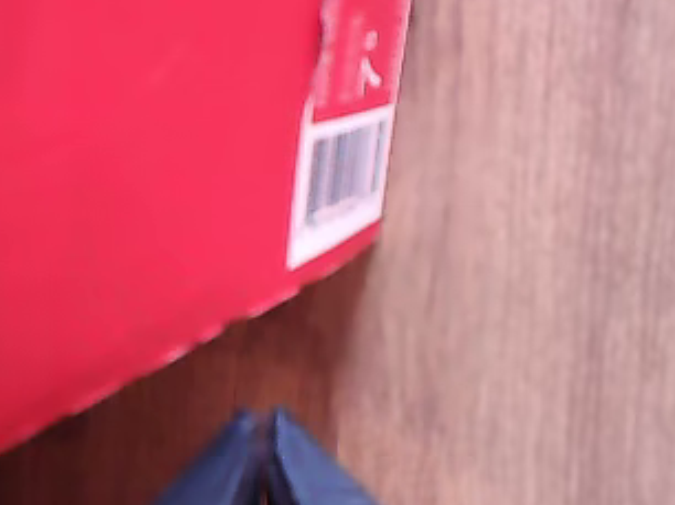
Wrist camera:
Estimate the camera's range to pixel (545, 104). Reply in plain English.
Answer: Somewhere near 163mm.
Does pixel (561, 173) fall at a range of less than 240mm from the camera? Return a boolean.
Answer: true
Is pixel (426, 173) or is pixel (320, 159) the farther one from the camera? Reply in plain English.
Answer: Pixel (426, 173) is more distant.
